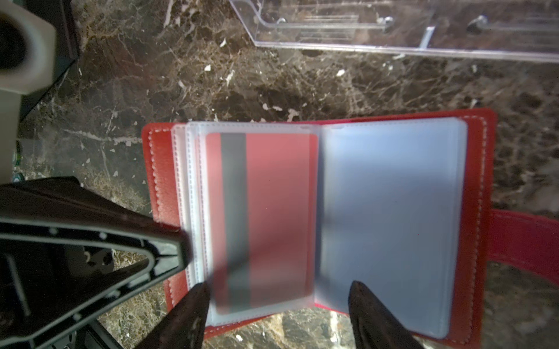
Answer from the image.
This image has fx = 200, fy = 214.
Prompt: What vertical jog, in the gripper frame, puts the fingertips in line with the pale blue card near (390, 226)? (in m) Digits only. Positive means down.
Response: -0.026

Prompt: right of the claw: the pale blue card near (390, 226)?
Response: yes

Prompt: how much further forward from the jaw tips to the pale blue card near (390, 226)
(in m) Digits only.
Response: 0.014

